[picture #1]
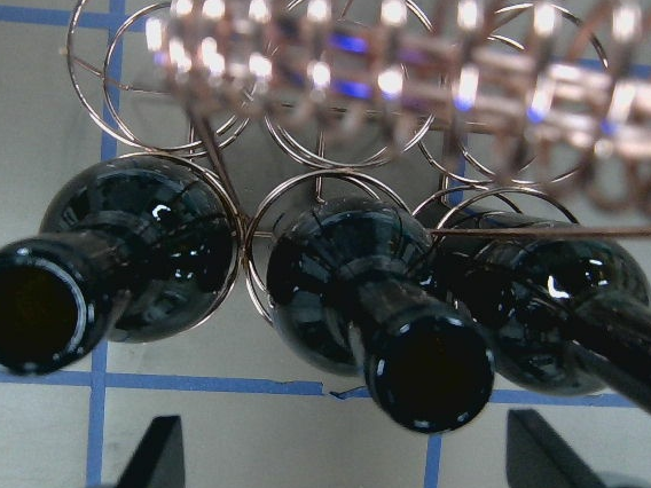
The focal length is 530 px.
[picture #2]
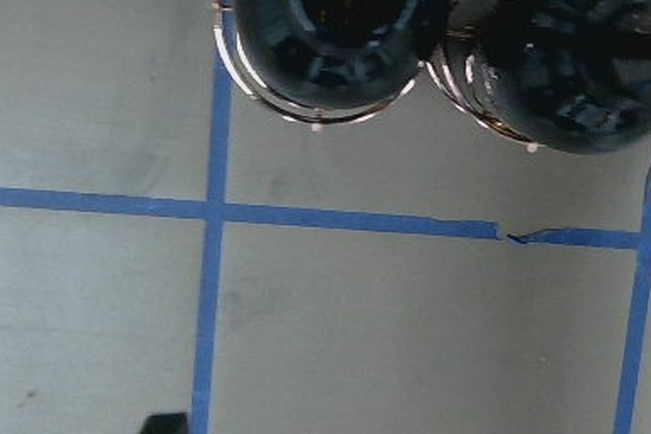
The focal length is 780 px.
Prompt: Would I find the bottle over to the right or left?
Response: right

